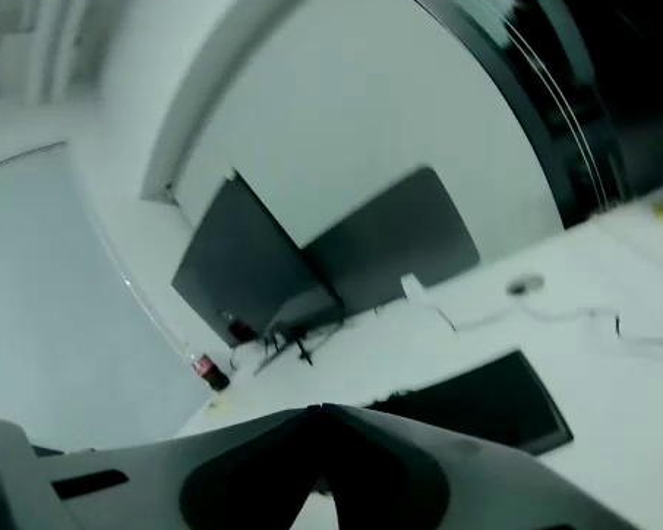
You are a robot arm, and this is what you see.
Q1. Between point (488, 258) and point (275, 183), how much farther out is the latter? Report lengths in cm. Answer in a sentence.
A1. Taking point (488, 258) as the reference, point (275, 183) is farther away by 36.6 cm.

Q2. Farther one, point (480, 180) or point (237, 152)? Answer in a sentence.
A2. Out of point (480, 180) and point (237, 152), the one further from the camera is point (237, 152).

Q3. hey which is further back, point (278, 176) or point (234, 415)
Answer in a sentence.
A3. Comparing how far point (278, 176) and point (234, 415) are from the camera, the farther is point (278, 176).

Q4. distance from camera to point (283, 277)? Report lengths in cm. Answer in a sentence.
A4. The scene depth at point (283, 277) is 48.5 cm.

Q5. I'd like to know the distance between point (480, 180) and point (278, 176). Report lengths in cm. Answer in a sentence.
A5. The distance from point (480, 180) to point (278, 176) is 62.8 cm.

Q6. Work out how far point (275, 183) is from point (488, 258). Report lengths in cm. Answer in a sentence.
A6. The 3D distance between point (275, 183) and point (488, 258) comes to 69.7 cm.

